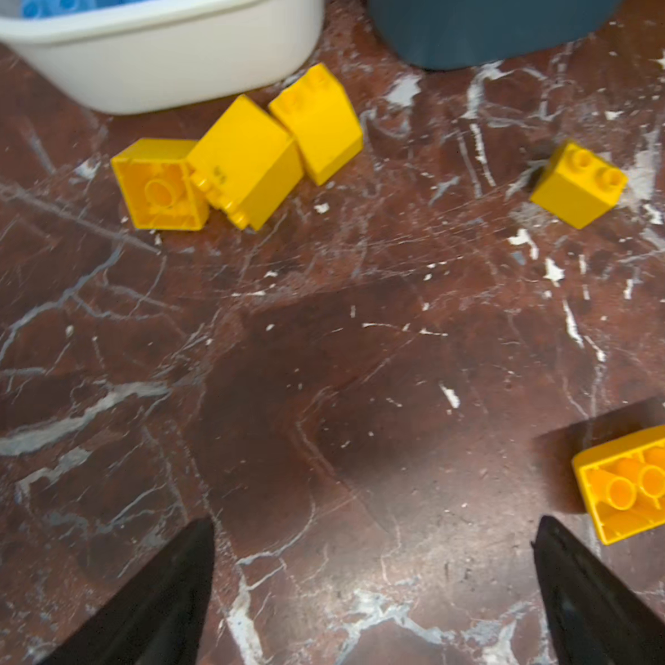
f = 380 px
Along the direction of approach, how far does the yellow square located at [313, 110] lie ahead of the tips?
~5.4 in
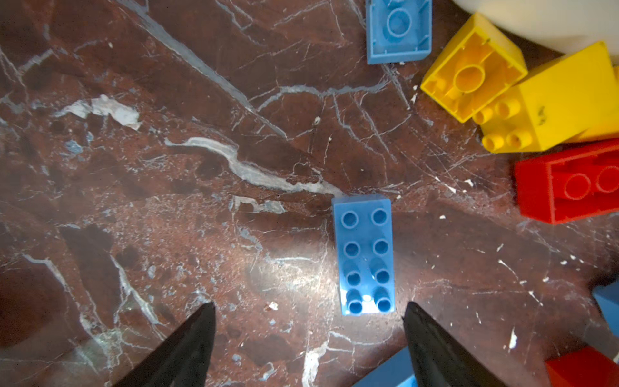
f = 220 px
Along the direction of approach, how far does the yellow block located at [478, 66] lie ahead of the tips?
~2.2 in
